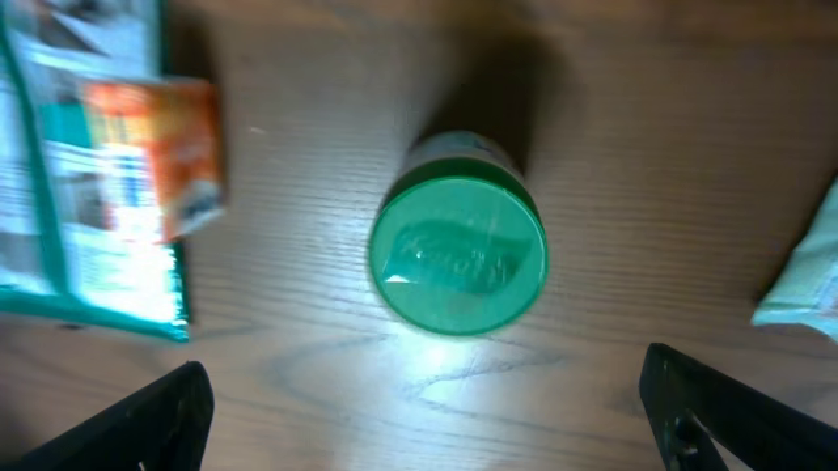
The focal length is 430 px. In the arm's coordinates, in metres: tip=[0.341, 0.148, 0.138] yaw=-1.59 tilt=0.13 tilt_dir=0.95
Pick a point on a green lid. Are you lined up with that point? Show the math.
Green lid: pixel (458, 241)
Where the gripper would land: (434, 269)
Offset right in the image ~ 0.008 m
Offset up in the image ~ 0.011 m
Image right, in the arm's axes = (cos(yaw), sin(yaw)) = (cos(-1.59), sin(-1.59)) = (-0.019, -1.000)
Image up, in the arm's axes = (-sin(yaw), cos(yaw)) = (1.000, -0.019)
Move = offset right * image right + offset up * image up = 0.008 * (-0.019, -1.000) + 0.011 * (1.000, -0.019) = (0.011, -0.008) m
Goal = tip + move = (0.341, 0.148) + (0.011, -0.008) = (0.352, 0.140) m
Length of the move = sqrt(0.011**2 + (-0.008)**2) = 0.014 m
Lined up (within 0.02 m)? 0.014 < 0.02, so yes
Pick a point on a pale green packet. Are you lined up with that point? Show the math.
Pale green packet: pixel (83, 276)
Where the gripper would land: (434, 269)
Offset right in the image ~ -0.219 m
Offset up in the image ~ -0.050 m
Image right, in the arm's axes = (cos(yaw), sin(yaw)) = (cos(-1.59), sin(-1.59)) = (-0.019, -1.000)
Image up, in the arm's axes = (-sin(yaw), cos(yaw)) = (1.000, -0.019)
Move = offset right * image right + offset up * image up = -0.219 * (-0.019, -1.000) + (-0.050) * (1.000, -0.019) = (-0.046, 0.220) m
Goal = tip + move = (0.341, 0.148) + (-0.046, 0.220) = (0.295, 0.368) m
Length of the move = sqrt((-0.046)**2 + 0.220**2) = 0.225 m
Lined up (within 0.02 m)? 0.225 >= 0.02, so no
